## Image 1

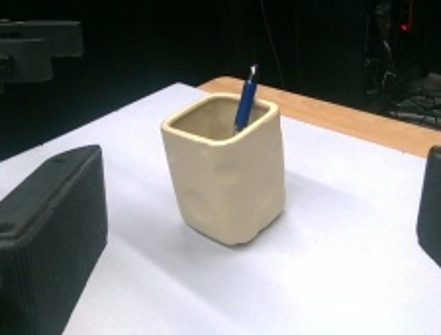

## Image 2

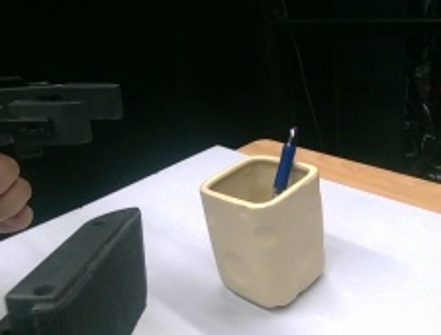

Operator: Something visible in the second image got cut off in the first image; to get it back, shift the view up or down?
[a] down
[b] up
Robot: [b] up
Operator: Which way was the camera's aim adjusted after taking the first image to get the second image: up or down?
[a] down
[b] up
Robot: [b] up
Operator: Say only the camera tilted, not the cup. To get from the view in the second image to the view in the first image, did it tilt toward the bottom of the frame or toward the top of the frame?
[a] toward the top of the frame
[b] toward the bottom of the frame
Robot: [b] toward the bottom of the frame
